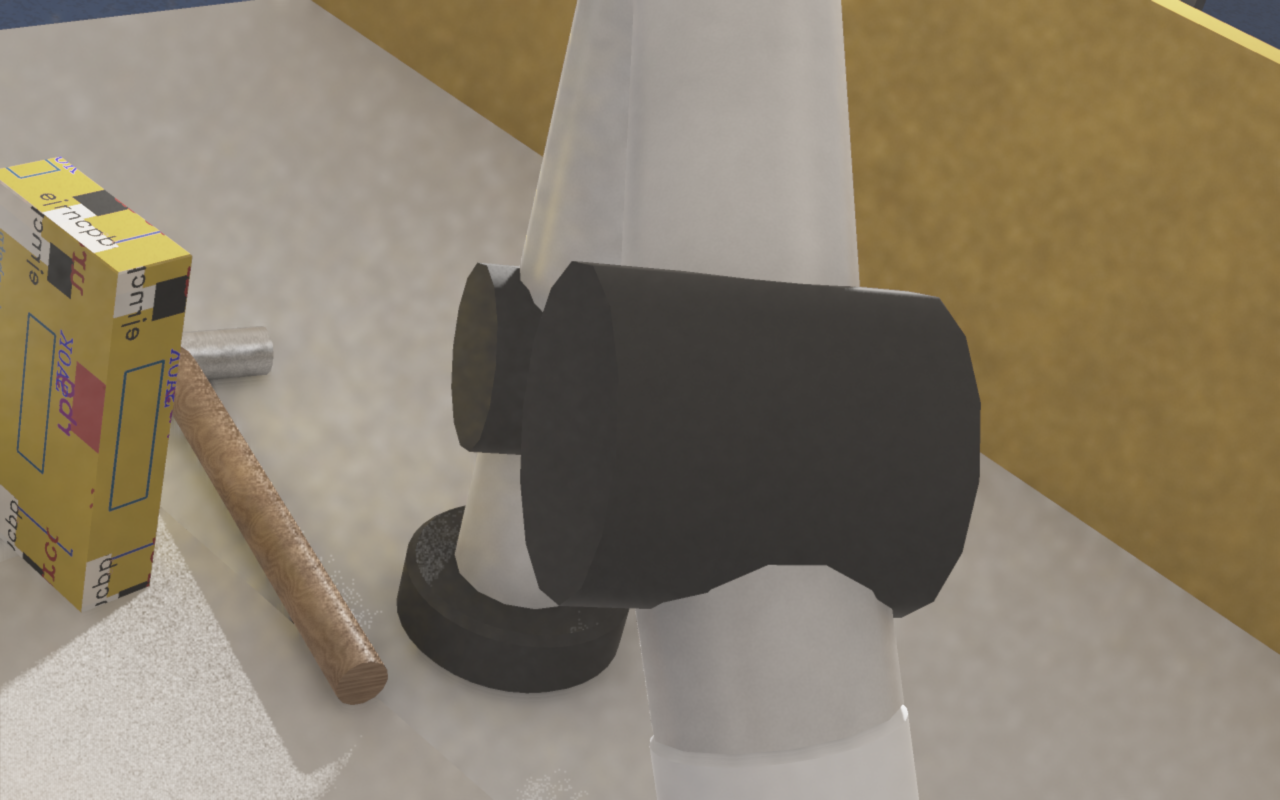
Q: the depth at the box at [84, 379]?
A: Somewhere near 858 millimeters.
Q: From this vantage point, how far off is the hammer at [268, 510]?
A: Around 966 millimeters.
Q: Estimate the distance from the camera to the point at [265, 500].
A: That's 972 millimeters.
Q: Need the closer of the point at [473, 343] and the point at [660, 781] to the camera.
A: the point at [660, 781]
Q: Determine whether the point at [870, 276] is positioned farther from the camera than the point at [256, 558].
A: yes
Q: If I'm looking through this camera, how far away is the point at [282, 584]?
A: Somewhere near 935 millimeters.
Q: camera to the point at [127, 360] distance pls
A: It's 850 millimeters away.
